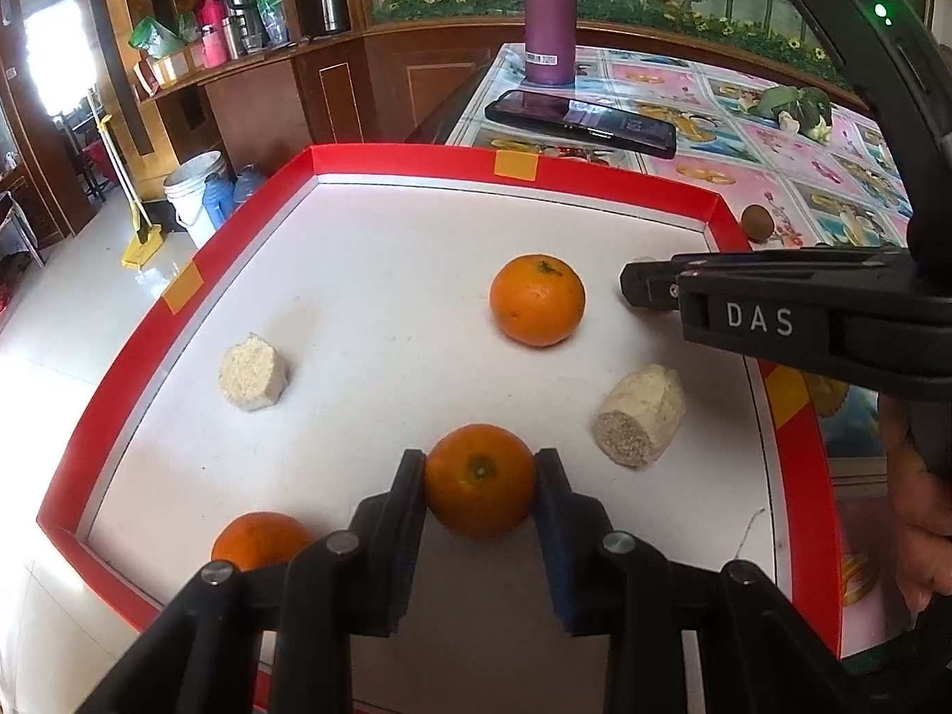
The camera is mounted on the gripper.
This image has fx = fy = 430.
Operator: Suppose a depth sensor read the brown ball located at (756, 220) as exactly as far away as the orange located at (538, 298), and the reading for the orange located at (538, 298) was accurate. Was the reading for the brown ball too high or too low? Answer in JSON.
Robot: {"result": "too low"}
Operator: After rotating the image a quarter turn to the left, would the brown ball sit above or below the purple flask? Answer in JSON.
Robot: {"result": "above"}
Operator: Is pulling the brown ball to the right in the photo a way to move it away from the orange located at (538, 298)? Answer in JSON.
Robot: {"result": "yes"}
Operator: Taking image rows numbered from the bottom, is the row of the brown ball minus the row of the purple flask negative or positive? Answer in JSON.
Robot: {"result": "negative"}
Operator: Which of the purple flask or the orange located at (538, 298) could the wrist camera touch with a shorter straight move? Answer in JSON.
Robot: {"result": "the orange"}
Operator: If a level laser beam moves upward across the image from its bottom, which of the brown ball or the purple flask does it cross first? Answer in JSON.
Robot: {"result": "the brown ball"}
